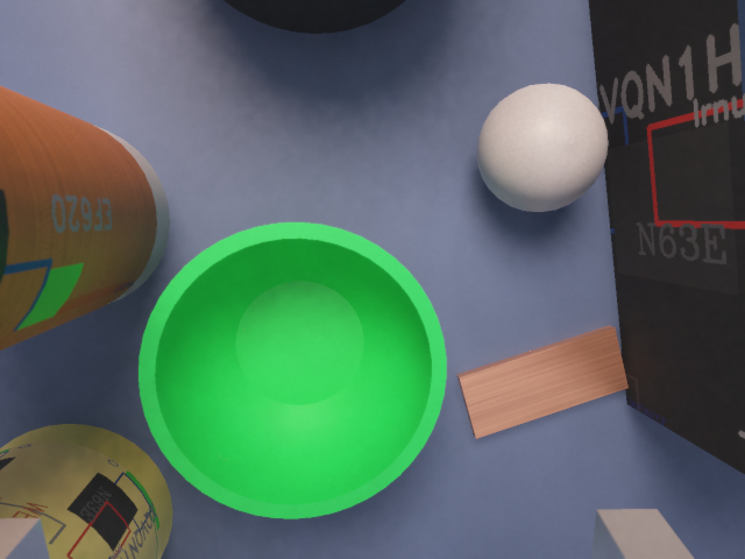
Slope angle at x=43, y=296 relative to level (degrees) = 90°
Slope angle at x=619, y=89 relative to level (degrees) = 90°
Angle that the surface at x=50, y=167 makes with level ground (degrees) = 90°
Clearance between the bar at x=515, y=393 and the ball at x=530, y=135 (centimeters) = 5 cm
